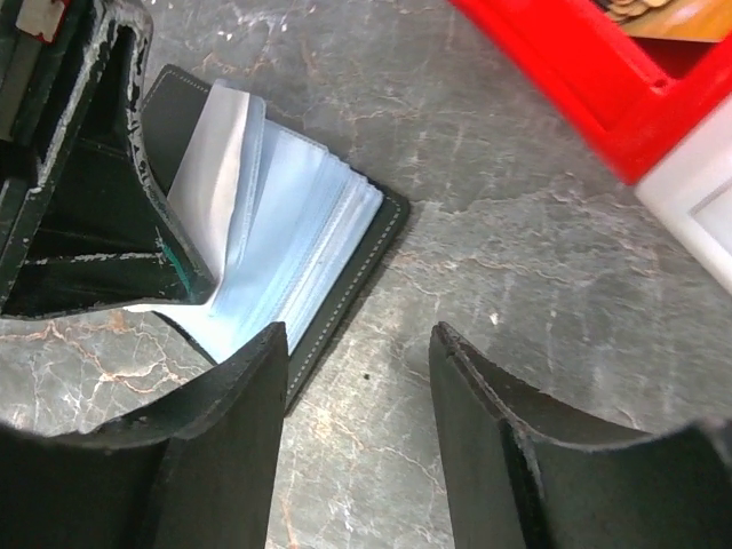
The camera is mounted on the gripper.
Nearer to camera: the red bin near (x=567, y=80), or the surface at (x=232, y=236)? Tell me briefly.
The red bin near (x=567, y=80) is in front.

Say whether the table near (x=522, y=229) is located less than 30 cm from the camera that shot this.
yes

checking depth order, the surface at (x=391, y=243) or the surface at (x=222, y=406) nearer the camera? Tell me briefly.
Should be the surface at (x=222, y=406).

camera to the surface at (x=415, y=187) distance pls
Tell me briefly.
The camera is 19.8 cm from the surface at (x=415, y=187).

